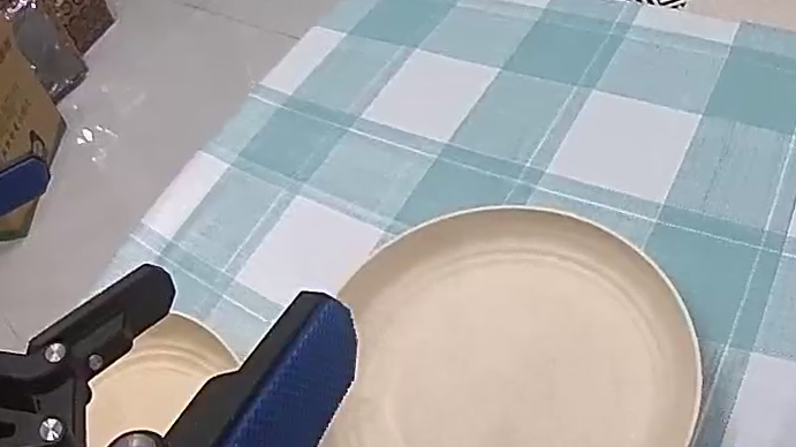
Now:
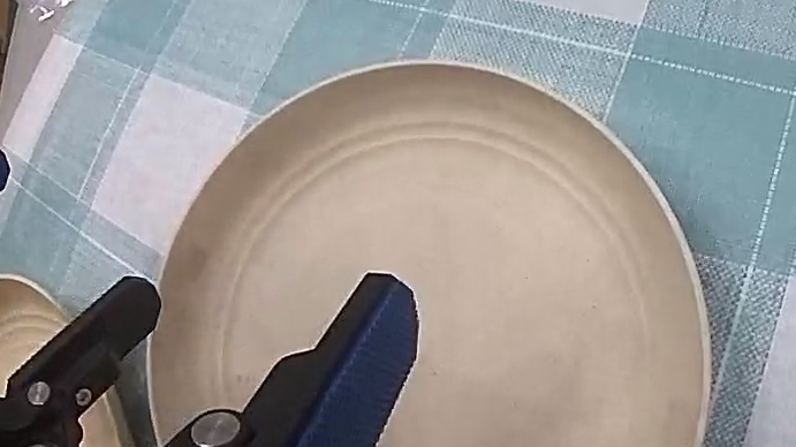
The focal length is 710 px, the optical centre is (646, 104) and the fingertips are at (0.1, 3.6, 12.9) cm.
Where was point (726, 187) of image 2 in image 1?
[713, 300]
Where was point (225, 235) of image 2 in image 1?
[365, 309]
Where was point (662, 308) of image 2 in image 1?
[673, 365]
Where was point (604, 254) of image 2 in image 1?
[635, 334]
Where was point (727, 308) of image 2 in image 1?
[712, 368]
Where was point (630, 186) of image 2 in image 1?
[658, 288]
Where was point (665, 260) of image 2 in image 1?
[678, 338]
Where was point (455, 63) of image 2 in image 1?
[550, 210]
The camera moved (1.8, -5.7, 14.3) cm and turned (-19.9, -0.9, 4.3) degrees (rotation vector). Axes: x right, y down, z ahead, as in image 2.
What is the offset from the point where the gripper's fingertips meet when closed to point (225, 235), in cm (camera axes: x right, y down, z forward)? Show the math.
In image 1: (365, 309)
Lens distortion: too large to triangulate
Estimated depth ≈ 22.8 cm
Right of the camera ≈ -15.8 cm
Down from the camera ≈ 4.9 cm
From the fingertips = (right, down, depth) - fingertips = (-15.8, 4.9, 22.8) - (0.1, 3.6, 12.9) = (-15.9, 1.3, 9.9) cm
Would closing now pinch that exact spot? no
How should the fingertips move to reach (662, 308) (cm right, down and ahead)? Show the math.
In image 1: (673, 365)
Lens distortion: small
Corrected for the turn = (673, 365) rotated by (19.9, 0.9, -4.3) degrees = (692, 105)
Shift in y = 105 - 308 = -203 px
Pixels from centre = 105 - 104 = 1 px
Depth = (focal length × move down - pixels from centre × move ahead) / shift = (710 × (-5.7) - 1 × 14.3) / (-203) = (-4047 - 14.3) / (-203) = -4061.3 / (-203) = 20.0 cm
Right of the camera ≈ 0.5 cm
Down from the camera ≈ 5.9 cm
From the fingertips = (right, down, depth) - fingertips = (0.5, 5.9, 20.0) - (0.1, 3.6, 12.9) = (0.4, 2.3, 7.1) cm
Would closing now pinch that exact spot? no
